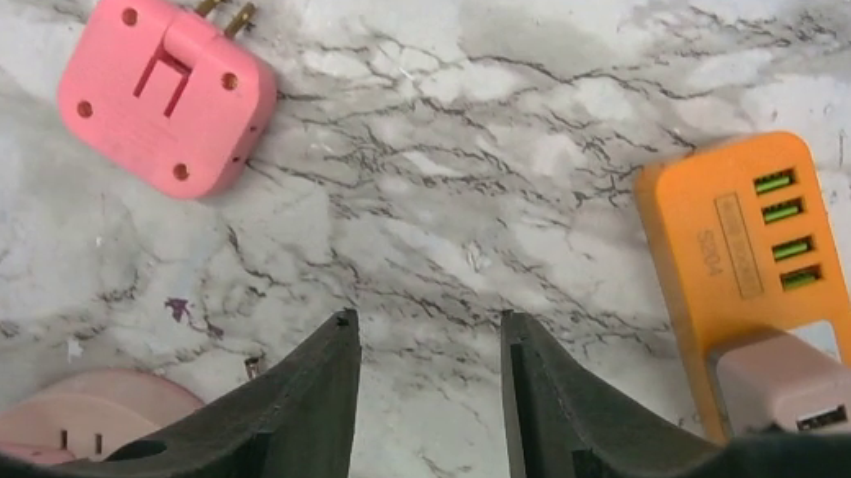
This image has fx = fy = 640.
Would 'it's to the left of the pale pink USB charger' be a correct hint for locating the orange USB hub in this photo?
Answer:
No.
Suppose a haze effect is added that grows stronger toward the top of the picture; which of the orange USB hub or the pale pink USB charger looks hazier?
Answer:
The pale pink USB charger.
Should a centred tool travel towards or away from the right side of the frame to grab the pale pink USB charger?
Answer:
Away from.
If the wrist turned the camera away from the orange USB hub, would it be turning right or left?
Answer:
Left.
